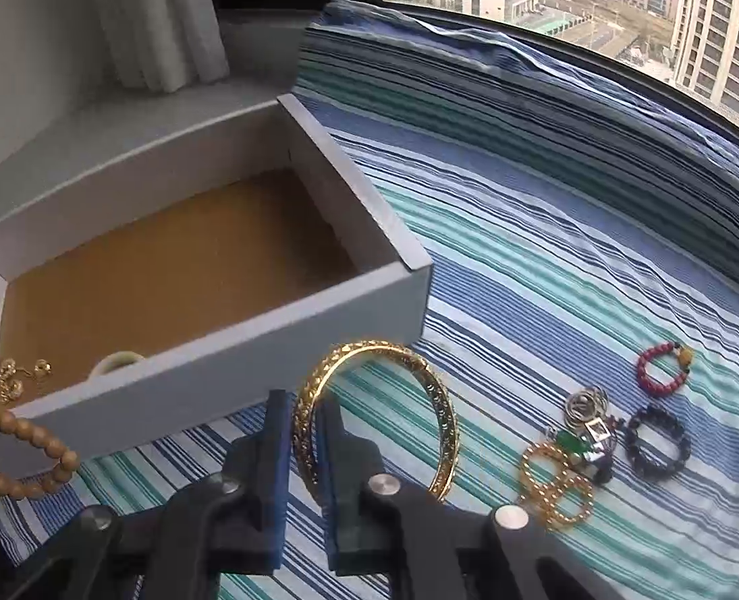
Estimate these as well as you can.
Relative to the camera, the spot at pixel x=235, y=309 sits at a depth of 39 cm.
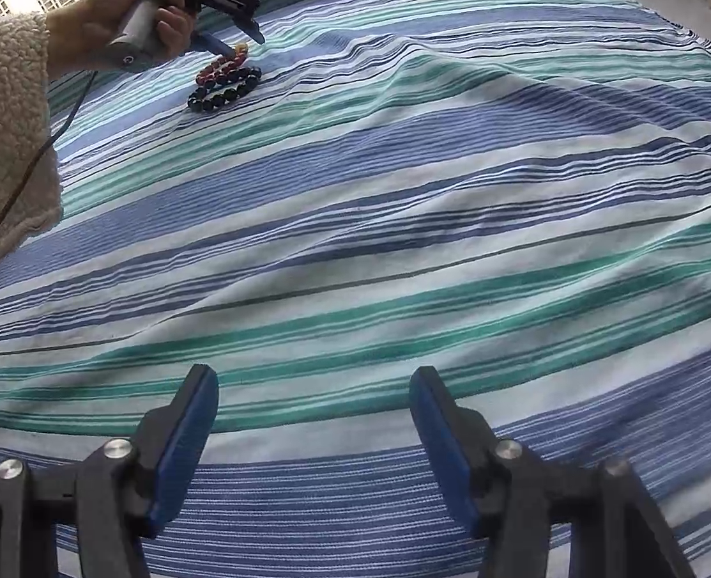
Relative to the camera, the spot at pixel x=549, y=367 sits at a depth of 14 cm.
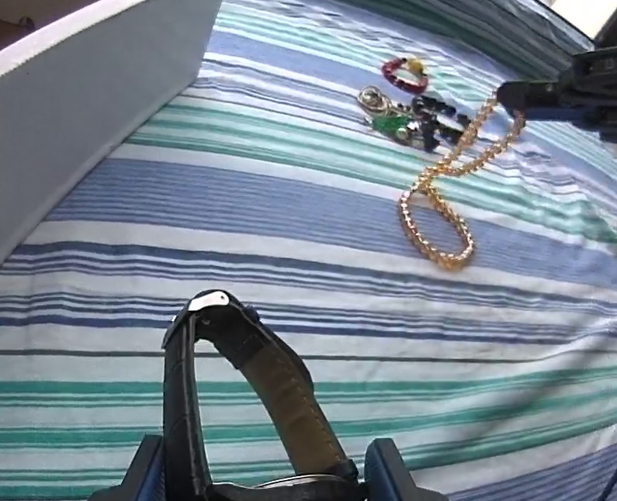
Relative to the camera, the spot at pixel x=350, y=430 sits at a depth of 21 cm.
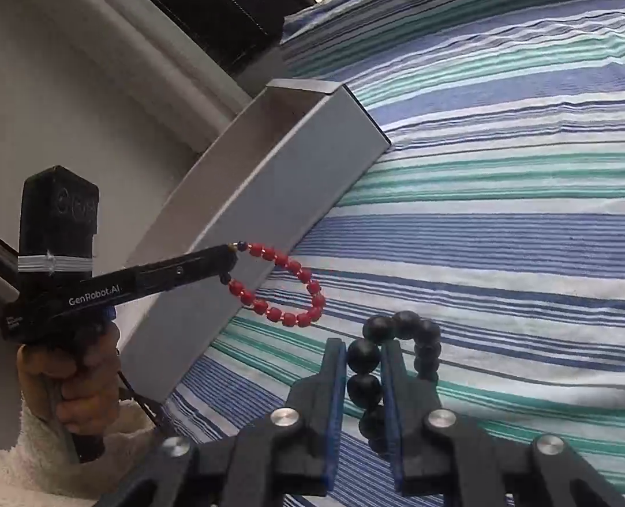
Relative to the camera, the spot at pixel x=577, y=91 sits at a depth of 25 cm.
